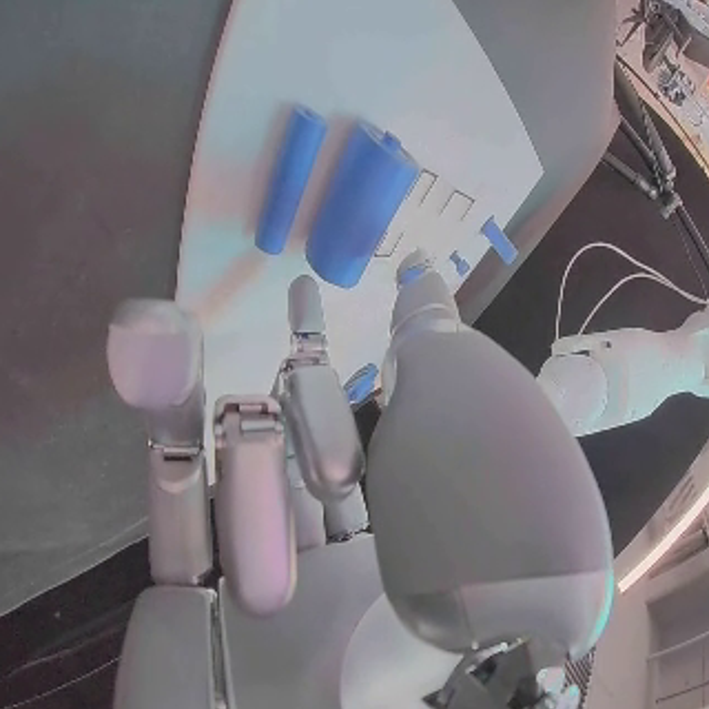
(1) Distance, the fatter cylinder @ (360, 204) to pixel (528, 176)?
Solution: 286 mm
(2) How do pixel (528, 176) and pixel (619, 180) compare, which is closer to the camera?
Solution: pixel (528, 176)
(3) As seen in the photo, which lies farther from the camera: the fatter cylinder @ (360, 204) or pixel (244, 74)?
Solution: the fatter cylinder @ (360, 204)
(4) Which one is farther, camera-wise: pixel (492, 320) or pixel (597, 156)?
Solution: pixel (492, 320)
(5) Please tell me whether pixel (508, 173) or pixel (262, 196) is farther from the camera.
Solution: pixel (508, 173)
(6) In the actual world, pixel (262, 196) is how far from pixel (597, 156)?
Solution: 743 mm
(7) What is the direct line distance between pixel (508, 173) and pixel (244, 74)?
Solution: 269 mm
